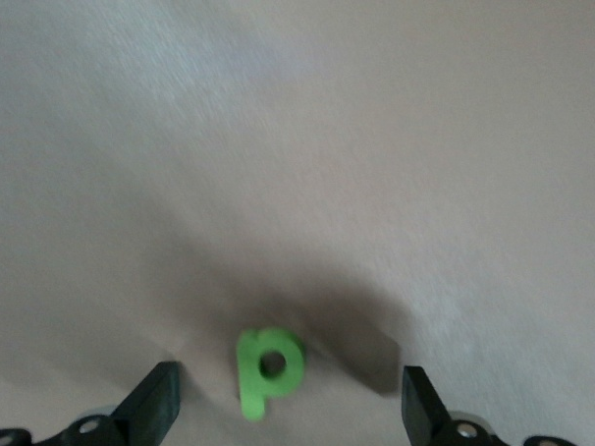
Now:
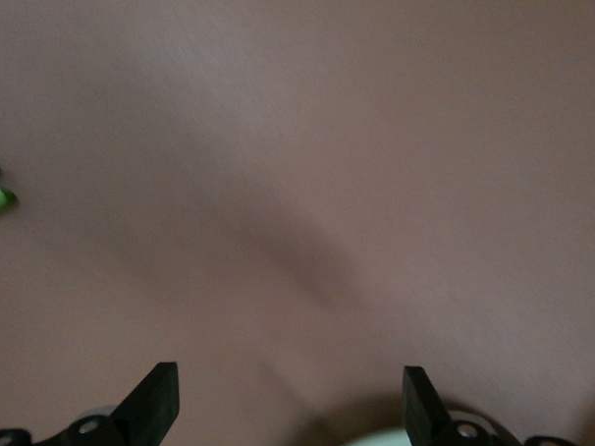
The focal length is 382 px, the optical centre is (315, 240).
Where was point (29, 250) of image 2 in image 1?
out of view
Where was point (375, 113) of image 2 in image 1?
[377, 102]
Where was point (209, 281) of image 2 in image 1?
[124, 378]
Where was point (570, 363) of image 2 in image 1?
out of view
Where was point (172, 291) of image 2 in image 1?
[64, 397]
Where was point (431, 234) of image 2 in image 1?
[464, 286]
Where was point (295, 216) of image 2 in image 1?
[255, 271]
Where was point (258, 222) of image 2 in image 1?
[197, 283]
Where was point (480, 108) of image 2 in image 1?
[536, 92]
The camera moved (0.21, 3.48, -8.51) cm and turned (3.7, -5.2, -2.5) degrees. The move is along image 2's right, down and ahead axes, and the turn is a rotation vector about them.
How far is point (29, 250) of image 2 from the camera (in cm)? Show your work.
Match in image 1: out of view, so can't triangulate
Estimated depth ≈ 23.5 cm
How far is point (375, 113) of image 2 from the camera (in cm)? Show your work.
Match in image 1: (377, 102)
Lens distortion: small
Without the rotation = (377, 102) rotated by (-3.7, 5.2, 2.5) degrees = (417, 130)
Parallax in x = 417 − 375 = 42 px
Pixels from centre = 417 − 315 = 102 px
Depth = (focal length × move right − pixels from centre × move ahead) / parallax = (382 × 0.21 − 102 × (-8.51)) / 42 = (80.22 − (-868.02)) / 42 = 948.24 / 42 = 22.6 cm
